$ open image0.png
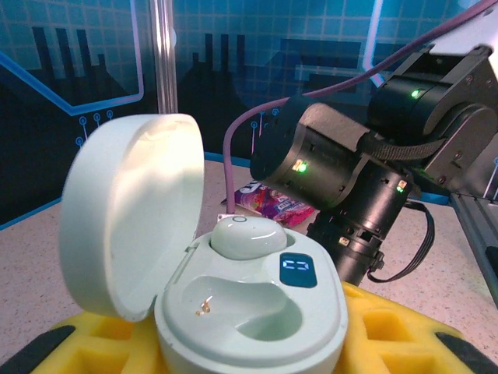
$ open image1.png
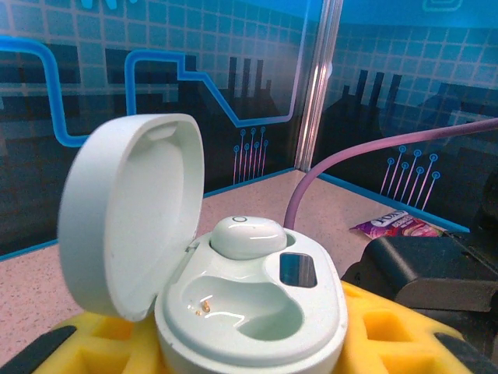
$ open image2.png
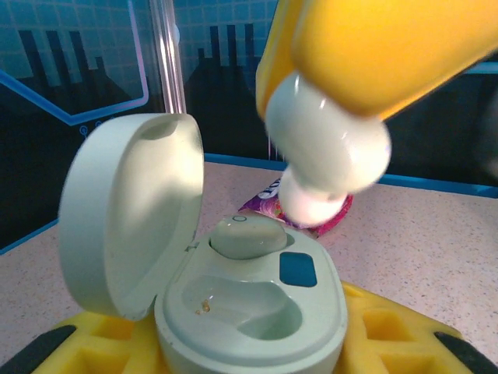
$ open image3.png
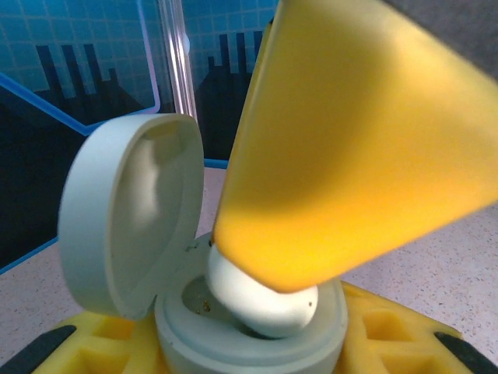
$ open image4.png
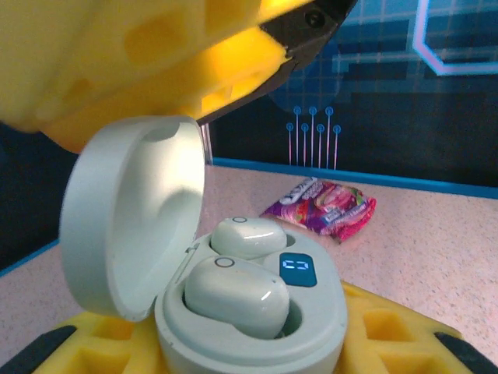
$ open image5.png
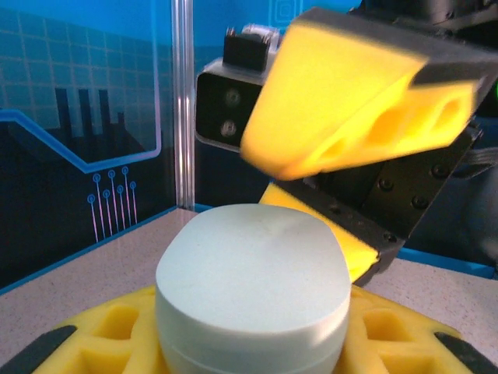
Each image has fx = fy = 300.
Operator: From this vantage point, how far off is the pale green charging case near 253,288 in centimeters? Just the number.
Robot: 5.2
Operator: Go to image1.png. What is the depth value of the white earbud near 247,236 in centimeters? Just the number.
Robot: 7.9
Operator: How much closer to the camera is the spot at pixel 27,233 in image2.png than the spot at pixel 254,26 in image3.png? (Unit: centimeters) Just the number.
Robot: 14.2
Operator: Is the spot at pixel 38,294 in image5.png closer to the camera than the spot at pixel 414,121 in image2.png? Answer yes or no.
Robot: yes
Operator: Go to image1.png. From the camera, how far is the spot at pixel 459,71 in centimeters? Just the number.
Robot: 64.8
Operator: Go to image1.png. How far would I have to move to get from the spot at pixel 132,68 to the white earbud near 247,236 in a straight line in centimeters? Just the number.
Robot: 51.9
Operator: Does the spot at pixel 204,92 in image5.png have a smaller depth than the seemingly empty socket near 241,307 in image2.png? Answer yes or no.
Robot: no
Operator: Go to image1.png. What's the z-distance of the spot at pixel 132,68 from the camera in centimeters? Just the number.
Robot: 50.9
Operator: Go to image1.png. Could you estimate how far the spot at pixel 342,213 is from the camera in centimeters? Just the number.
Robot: 68.0
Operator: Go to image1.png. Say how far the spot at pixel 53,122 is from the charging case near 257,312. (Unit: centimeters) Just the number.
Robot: 50.6
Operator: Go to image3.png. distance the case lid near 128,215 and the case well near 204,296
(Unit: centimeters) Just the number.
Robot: 2.3
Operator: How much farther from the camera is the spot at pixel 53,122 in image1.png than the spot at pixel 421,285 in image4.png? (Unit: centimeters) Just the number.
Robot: 10.3
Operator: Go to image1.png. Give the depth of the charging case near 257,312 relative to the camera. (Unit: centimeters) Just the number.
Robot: 6.3
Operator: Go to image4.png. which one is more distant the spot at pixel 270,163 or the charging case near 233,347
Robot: spot at pixel 270,163
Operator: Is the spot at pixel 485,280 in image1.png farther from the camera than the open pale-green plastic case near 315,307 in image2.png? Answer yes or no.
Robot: yes
